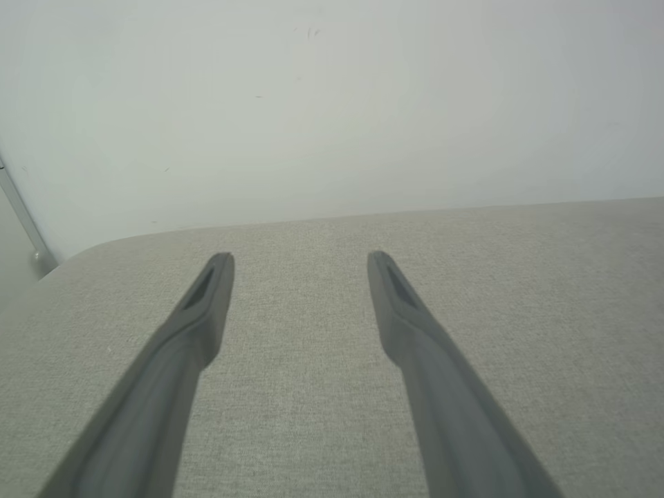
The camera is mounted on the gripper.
(1) Kindly provide the distance between the spot at pixel (161, 253) and the spot at pixel (621, 160). Give it in inches. Tell me briefly.
Solution: Straight line: 33.5 inches.
(2) Determine whether the spot at pixel (654, 247) is located at a distance greater than 30 inches from the camera.
Solution: nope
(3) Please tell me the depth of the spot at pixel (621, 160) as seen from the camera. Give it in inches. Tell me briefly.
Solution: 26.3 inches, roughly.
